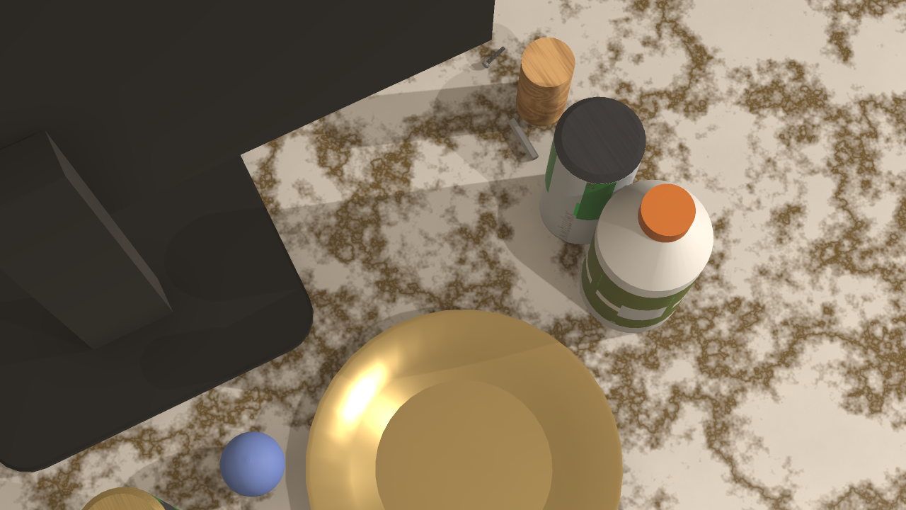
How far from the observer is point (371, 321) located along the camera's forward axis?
3.005ft

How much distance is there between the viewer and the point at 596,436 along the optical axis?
880 mm

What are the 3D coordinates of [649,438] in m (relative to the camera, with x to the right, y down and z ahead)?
(0.125, 0.116, 0.897)

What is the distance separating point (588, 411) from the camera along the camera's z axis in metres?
0.884

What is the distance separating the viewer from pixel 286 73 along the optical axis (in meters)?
0.723

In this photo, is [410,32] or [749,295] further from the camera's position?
[749,295]

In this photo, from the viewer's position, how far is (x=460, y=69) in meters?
0.964

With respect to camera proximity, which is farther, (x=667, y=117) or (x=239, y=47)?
(x=667, y=117)

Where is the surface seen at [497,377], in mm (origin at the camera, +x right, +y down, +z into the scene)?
(28, 78, 900)

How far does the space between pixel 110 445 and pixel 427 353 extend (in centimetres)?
20.9

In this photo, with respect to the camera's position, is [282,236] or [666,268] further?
[282,236]

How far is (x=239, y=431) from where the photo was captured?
35.27 inches

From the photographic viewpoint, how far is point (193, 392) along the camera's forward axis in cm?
89.3

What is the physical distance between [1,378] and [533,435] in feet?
1.109

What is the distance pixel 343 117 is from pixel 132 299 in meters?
0.199

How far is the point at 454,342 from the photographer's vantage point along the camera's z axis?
35.37 inches

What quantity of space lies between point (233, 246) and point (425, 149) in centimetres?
14.4
